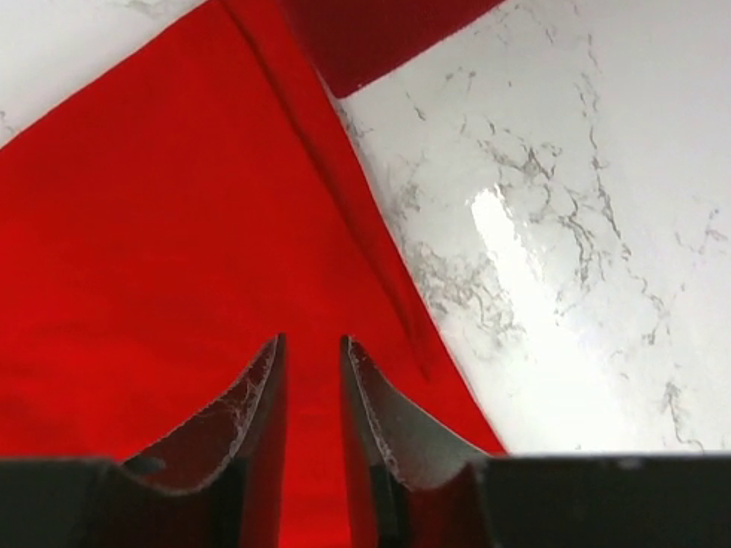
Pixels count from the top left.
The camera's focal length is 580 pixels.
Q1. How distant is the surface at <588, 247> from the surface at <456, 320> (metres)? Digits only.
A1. 0.045

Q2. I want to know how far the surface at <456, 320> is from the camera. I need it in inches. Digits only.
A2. 7.4

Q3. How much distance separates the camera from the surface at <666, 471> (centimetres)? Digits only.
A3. 3.5

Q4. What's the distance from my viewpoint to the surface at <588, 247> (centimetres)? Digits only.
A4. 18.0

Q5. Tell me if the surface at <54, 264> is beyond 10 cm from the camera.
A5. Yes

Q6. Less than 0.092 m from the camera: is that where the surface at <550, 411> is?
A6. No

